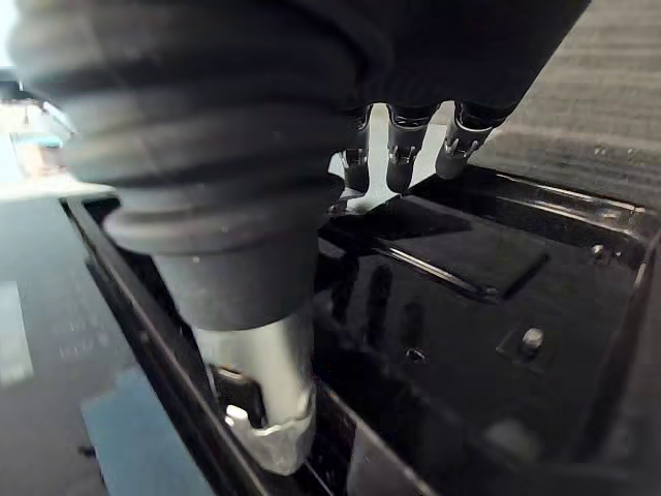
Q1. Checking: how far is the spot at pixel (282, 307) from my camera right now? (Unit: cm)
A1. 6.4cm

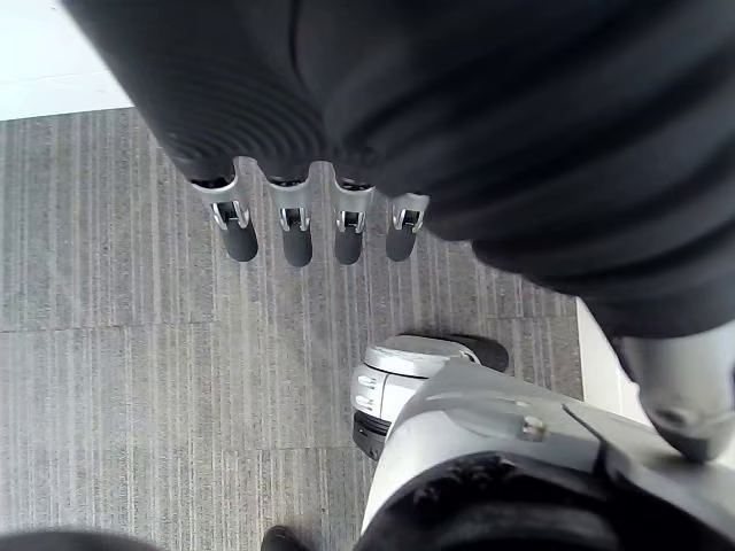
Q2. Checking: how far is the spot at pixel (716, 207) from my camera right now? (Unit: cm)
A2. 6.3cm

